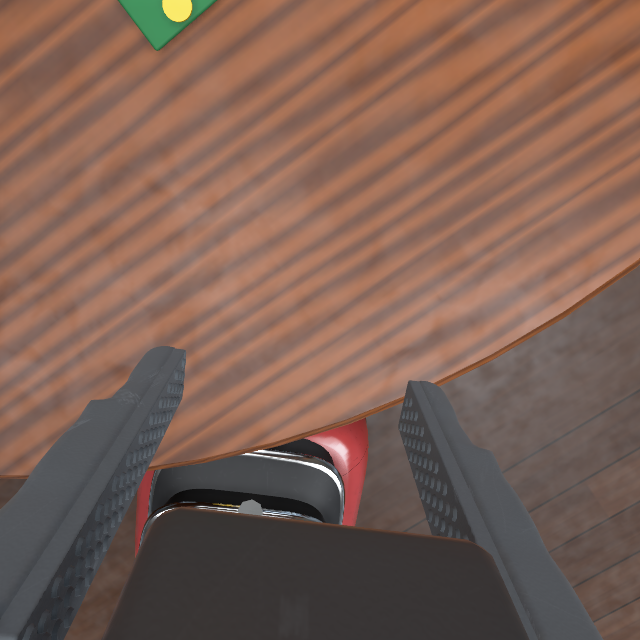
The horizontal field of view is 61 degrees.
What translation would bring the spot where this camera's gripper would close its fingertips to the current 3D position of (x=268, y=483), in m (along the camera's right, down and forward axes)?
(-0.084, 0.268, 0.786)

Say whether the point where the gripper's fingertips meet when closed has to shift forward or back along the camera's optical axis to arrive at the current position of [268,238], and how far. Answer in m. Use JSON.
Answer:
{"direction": "forward", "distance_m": 0.175}

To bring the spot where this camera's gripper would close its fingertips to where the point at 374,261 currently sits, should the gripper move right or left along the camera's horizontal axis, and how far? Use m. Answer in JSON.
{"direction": "right", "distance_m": 0.043}

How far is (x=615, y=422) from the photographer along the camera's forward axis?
1267 millimetres

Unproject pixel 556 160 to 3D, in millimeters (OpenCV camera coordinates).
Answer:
(145, -98, 330)

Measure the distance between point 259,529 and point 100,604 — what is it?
5.383 ft

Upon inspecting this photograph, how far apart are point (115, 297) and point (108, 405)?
0.247 m

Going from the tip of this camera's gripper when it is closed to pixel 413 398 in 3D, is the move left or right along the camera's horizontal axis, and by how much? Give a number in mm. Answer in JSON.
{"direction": "right", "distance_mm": 35}

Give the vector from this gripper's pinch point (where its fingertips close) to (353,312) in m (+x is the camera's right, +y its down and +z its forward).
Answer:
(0.030, -0.026, 0.191)

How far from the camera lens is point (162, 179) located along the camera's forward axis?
329 millimetres

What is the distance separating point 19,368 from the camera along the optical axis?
1.200ft

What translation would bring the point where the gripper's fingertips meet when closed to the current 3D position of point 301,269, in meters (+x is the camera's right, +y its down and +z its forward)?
(-0.004, -0.054, 0.181)

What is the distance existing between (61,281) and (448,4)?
0.943 ft

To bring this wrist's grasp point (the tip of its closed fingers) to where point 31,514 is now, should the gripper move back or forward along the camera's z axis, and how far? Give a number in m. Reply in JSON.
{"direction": "back", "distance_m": 0.080}

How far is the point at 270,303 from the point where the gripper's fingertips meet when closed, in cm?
19.2

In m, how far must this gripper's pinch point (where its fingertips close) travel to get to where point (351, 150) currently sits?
0.203

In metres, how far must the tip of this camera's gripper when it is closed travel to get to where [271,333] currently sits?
0.197

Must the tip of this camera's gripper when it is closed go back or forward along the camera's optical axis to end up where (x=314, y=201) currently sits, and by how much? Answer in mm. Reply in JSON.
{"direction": "forward", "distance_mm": 168}

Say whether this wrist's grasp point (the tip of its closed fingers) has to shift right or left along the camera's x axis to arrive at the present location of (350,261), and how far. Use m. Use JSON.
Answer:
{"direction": "right", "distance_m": 0.027}

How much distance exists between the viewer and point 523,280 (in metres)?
0.354
